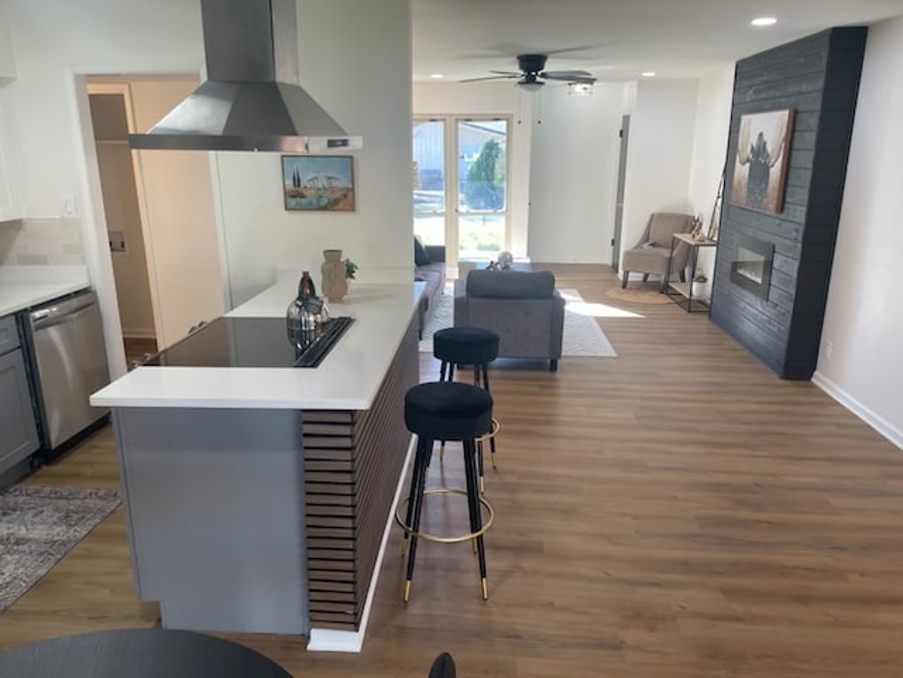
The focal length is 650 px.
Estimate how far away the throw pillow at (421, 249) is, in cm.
770.5
